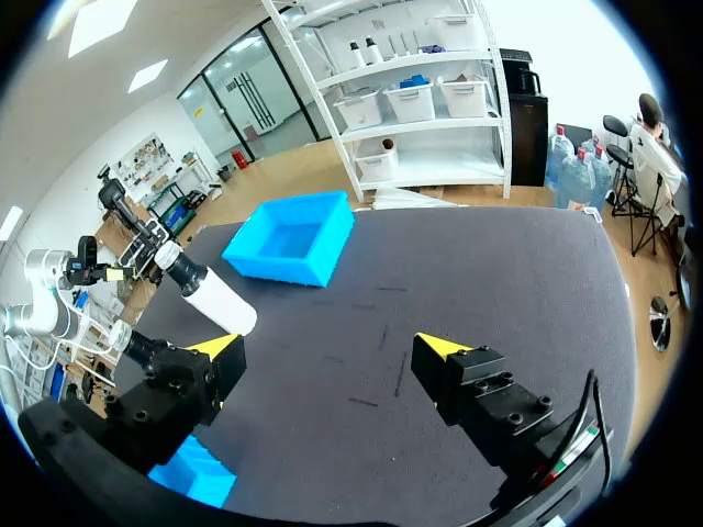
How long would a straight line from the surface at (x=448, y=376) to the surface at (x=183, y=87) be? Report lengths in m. approximately 5.484 meters
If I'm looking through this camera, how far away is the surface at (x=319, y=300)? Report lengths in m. approximately 0.361 meters
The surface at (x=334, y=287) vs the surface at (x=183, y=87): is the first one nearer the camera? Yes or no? yes
